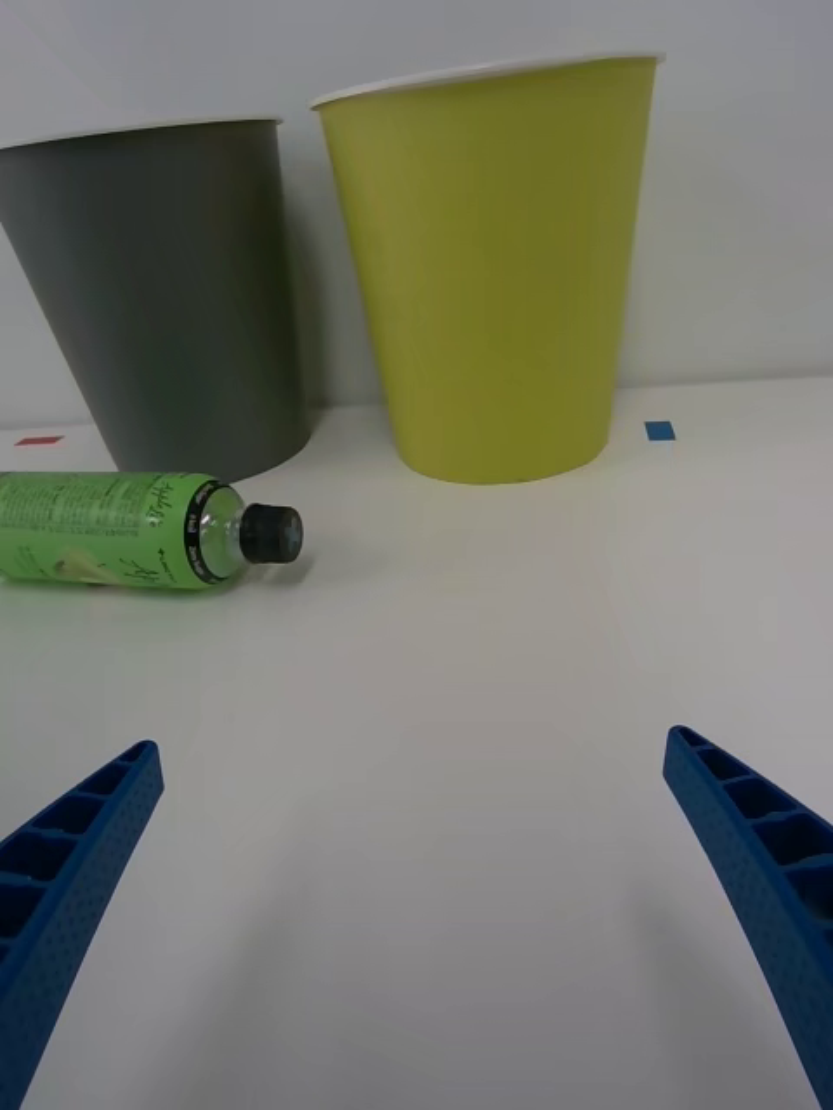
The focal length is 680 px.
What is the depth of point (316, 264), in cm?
56.7
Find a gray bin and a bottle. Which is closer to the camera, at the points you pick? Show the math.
Gray bin: pixel (169, 287), depth ~ 42.3 cm
Bottle: pixel (104, 529), depth ~ 35.2 cm
Comparison: 35.2 < 42.3
Closer: bottle
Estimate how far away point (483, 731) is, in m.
0.269
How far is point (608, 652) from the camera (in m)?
0.299
